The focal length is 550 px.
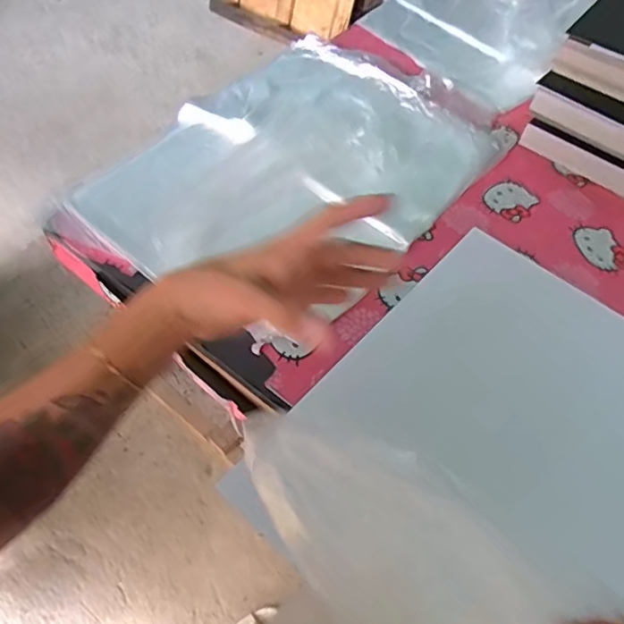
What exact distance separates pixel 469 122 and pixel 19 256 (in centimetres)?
165.4

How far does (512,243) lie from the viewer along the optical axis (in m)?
0.82

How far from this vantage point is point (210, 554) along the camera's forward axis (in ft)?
4.52

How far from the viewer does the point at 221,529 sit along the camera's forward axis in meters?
1.39

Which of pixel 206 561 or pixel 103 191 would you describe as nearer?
pixel 103 191

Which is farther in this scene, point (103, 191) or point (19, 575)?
point (19, 575)

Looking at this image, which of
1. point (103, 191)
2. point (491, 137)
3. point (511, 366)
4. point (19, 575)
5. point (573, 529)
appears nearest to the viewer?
point (573, 529)

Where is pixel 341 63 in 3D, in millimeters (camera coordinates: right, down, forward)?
(57, -475, 1061)

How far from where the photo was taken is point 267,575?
4.410ft

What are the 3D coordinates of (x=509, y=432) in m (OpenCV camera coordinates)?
(0.222, 0.135, 0.624)

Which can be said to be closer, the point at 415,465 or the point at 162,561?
the point at 415,465

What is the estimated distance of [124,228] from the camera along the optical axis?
77.0cm

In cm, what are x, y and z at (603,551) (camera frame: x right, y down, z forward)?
(29.7, 24.3, 56.3)

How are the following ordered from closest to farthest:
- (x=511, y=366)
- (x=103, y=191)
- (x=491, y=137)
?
(x=511, y=366)
(x=103, y=191)
(x=491, y=137)

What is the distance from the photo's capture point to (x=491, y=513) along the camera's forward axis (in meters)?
0.60

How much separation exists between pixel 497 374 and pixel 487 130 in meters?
0.52

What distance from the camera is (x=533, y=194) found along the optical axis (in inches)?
34.53

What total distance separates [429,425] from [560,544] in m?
0.18

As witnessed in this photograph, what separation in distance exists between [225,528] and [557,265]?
102.7 cm

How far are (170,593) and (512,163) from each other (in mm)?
1234

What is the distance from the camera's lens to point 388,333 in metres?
0.69

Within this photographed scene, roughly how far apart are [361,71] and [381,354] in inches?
24.36

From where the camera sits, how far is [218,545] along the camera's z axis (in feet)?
4.54
